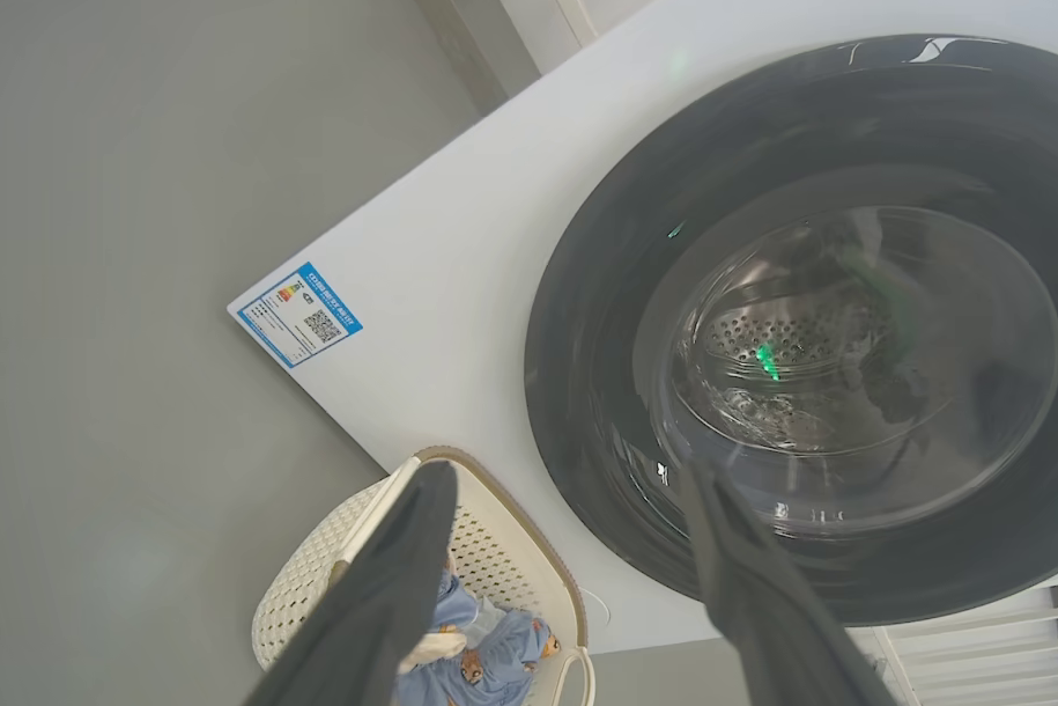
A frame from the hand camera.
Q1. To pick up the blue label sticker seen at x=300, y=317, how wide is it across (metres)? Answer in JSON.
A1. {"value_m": 0.065}

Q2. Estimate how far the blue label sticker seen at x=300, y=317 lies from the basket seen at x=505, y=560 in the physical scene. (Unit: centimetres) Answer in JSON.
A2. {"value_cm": 31.0}

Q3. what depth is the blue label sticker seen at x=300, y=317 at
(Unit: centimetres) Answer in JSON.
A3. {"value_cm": 47.9}

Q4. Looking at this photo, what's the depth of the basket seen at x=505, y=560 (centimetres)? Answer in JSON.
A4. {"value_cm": 59.4}

